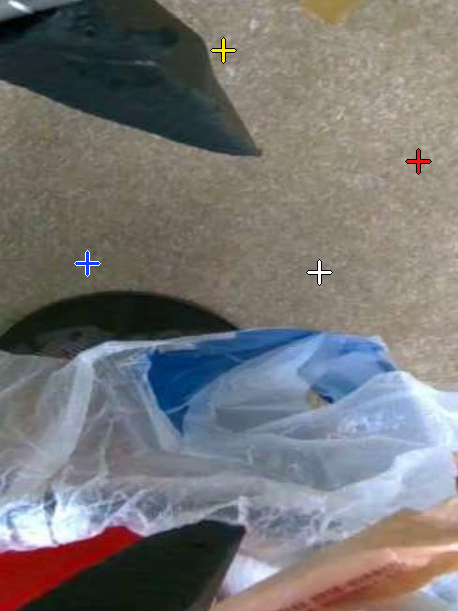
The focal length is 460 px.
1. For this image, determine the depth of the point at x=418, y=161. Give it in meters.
Looks like 0.357 m.
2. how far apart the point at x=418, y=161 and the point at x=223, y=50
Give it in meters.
Around 0.138 m, point to point.
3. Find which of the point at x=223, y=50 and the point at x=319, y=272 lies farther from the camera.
Farther: the point at x=319, y=272
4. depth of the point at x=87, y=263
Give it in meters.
0.366 m or so.
